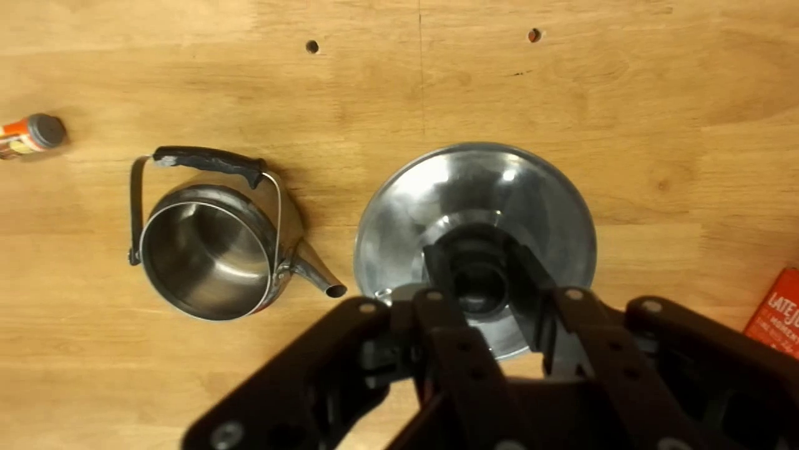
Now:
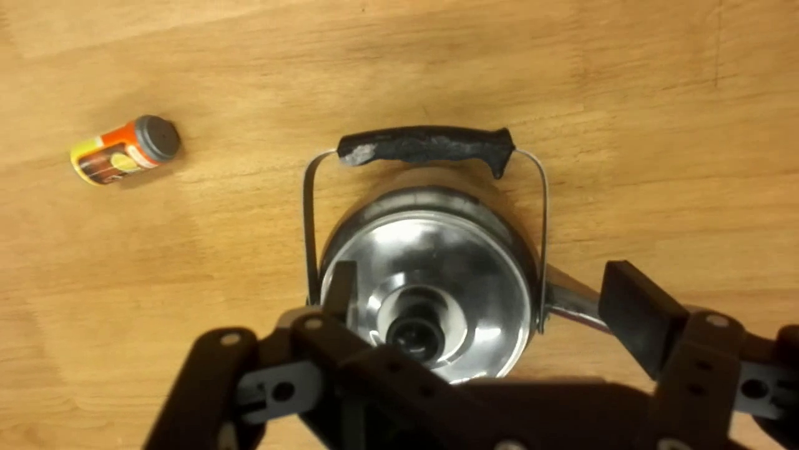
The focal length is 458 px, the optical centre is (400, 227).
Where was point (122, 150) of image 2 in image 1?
[18, 138]
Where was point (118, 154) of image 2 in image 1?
[14, 141]
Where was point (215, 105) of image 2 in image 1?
[91, 110]
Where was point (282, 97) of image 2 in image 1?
[140, 109]
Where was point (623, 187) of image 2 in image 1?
[372, 193]
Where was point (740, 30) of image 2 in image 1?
[434, 100]
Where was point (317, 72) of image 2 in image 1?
[164, 94]
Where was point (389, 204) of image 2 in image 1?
[187, 198]
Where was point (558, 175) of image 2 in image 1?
[331, 180]
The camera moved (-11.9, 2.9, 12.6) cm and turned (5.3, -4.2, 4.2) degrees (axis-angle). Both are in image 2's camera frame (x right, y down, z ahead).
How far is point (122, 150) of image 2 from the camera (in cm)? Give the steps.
In image 1: (18, 138)
Lens distortion: small
With the camera's turn undone = (18, 138) rotated by (-5.3, 4.2, -4.2) degrees = (72, 210)
Shift in y = 210 - 150 = 60 px
Pixels from centre = 210 - 227 = -17 px
Depth = (focal length * move down - pixels from centre * move ahead) / shift = (458 * 2.9 - (-17) * 12.6) / 60 = (1328.2 - (-214.2)) / 60 = 1542.4 / 60 = 25.7 cm
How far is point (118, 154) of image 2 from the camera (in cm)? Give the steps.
In image 1: (14, 141)
Lens distortion: small
With the camera's turn undone = (14, 141) rotated by (-5.3, 4.2, -4.2) degrees = (68, 213)
Shift in y = 213 - 154 = 59 px
Pixels from centre = 213 - 227 = -14 px
Depth = (focal length * move down - pixels from centre * move ahead) / shift = (458 * 2.9 - (-14) * 12.6) / 59 = (1328.2 - (-176.4)) / 59 = 1504.6 / 59 = 25.5 cm
